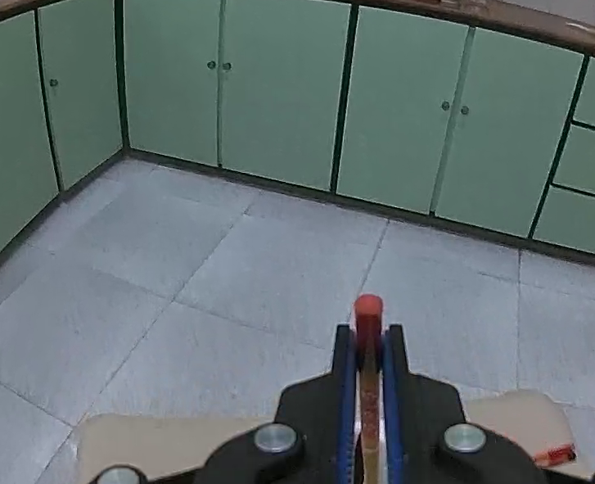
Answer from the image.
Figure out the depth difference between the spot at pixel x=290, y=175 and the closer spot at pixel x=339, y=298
around 0.40 m
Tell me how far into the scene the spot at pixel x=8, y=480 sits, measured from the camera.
around 0.91 m
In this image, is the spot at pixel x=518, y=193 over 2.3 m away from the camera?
no
